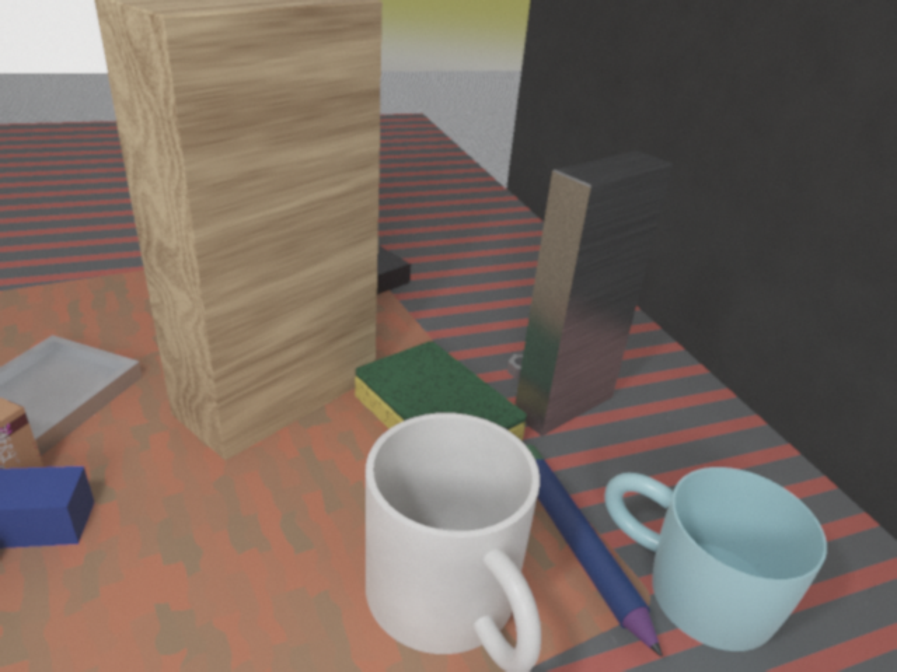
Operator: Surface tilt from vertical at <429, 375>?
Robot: ~90°
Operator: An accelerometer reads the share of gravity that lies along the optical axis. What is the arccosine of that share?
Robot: ~57°
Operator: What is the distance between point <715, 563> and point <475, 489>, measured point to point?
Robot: ~12.5 cm
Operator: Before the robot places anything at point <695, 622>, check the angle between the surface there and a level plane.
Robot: ~84°
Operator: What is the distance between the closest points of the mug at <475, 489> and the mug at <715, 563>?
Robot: ~5.8 cm
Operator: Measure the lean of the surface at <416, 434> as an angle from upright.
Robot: ~0°
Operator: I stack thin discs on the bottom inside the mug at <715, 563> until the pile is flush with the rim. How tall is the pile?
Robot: ~5.6 cm
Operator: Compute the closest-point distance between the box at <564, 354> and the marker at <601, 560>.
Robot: ~2.6 cm
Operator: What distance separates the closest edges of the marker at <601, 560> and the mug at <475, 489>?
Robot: ~3.6 cm
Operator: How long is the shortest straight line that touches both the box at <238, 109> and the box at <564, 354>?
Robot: ~10.8 cm
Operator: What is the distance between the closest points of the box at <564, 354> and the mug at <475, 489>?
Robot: ~10.1 cm
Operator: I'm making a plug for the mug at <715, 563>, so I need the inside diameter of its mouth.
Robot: ~7.1 cm
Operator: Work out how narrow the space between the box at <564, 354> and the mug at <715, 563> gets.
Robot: ~8.2 cm
